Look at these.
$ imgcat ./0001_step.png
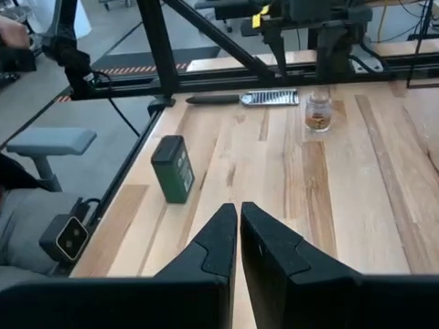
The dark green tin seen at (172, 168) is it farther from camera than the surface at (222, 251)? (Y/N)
Y
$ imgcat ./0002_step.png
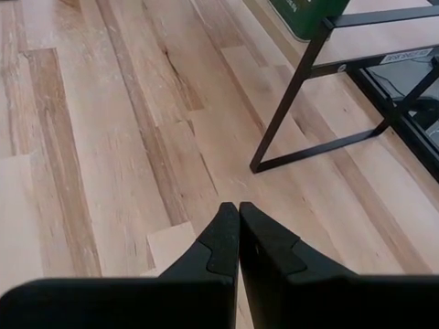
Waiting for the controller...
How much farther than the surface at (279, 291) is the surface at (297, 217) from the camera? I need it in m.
Just about 0.254 m.
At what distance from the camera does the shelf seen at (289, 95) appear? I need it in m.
Its depth is about 0.240 m.
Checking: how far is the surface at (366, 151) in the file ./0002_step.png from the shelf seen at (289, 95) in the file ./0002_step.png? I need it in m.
Just about 0.205 m.
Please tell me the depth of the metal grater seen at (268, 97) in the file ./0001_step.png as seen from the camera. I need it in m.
Estimated at 0.611 m.
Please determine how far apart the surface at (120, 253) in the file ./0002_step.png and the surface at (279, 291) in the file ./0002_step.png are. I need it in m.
Estimated: 0.229 m.
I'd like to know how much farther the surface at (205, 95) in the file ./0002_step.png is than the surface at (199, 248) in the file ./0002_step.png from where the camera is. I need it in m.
0.316 m, approximately.
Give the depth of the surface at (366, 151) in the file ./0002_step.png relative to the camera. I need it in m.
Around 0.390 m.
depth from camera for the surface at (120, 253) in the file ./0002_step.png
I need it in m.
The depth is 0.261 m.
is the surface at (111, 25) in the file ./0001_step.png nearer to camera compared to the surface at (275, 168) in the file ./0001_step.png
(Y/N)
N
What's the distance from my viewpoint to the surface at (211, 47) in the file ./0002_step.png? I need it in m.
0.443 m.
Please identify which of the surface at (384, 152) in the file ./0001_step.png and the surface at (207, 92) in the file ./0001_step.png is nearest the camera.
The surface at (384, 152) in the file ./0001_step.png is nearer.
